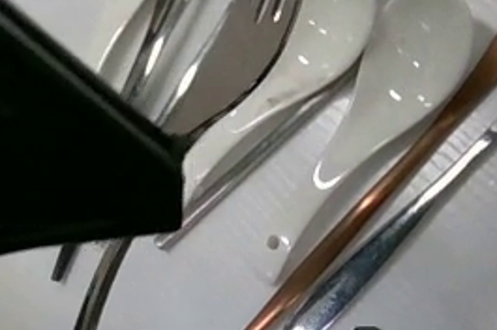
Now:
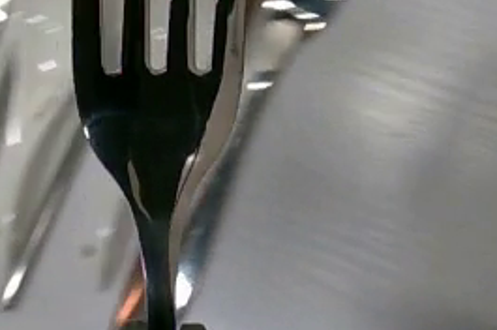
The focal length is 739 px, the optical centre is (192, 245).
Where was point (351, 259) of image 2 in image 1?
out of view
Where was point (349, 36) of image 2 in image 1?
out of view
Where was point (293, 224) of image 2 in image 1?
[471, 273]
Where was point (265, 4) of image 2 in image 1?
out of view
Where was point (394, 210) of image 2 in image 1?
out of view
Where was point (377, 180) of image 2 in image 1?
out of view
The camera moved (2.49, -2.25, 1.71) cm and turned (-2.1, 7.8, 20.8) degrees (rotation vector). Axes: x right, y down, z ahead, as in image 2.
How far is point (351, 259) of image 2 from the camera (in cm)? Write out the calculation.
In image 1: out of view, so can't triangulate
Depth by eye: about 25.7 cm
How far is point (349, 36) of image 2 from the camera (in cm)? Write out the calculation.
In image 1: out of view, so can't triangulate
Depth by eye: about 25.0 cm
